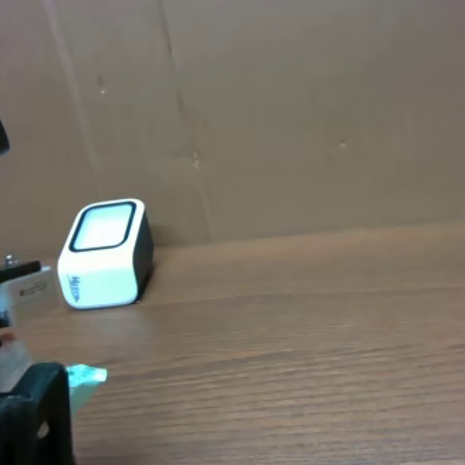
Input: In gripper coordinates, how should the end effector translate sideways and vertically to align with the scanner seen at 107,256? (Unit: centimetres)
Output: 16.6 cm left and 14.3 cm down
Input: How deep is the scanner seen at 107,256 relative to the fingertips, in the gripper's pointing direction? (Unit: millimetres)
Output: 390 mm
